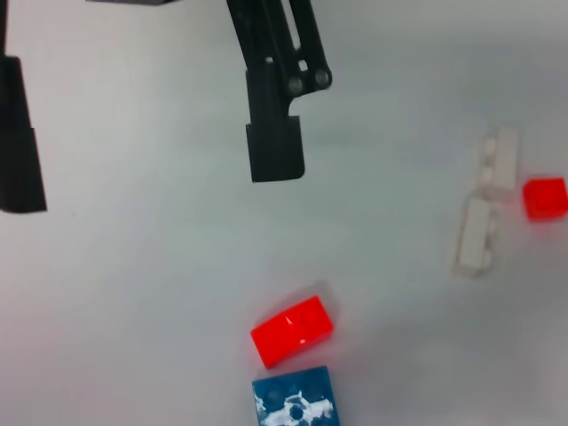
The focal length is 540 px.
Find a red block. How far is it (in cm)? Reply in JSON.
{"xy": [304, 324], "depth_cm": 21.5}
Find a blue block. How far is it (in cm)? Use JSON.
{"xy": [298, 398], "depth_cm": 21.0}
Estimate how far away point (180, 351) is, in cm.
22.5
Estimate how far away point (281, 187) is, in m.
0.252
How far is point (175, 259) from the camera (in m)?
0.240
